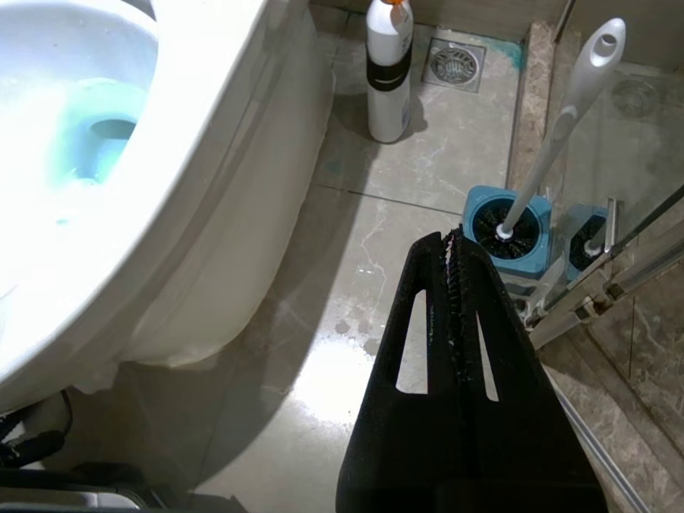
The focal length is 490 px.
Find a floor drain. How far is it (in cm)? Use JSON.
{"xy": [454, 63], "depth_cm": 86.3}
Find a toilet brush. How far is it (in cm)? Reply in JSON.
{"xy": [518, 241], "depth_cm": 56.7}
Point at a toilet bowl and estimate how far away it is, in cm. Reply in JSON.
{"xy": [120, 118], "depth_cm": 53.9}
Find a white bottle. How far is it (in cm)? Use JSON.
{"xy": [383, 107], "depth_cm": 72.2}
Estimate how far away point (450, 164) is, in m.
0.795
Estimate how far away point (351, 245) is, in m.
0.742
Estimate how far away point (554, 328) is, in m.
0.520
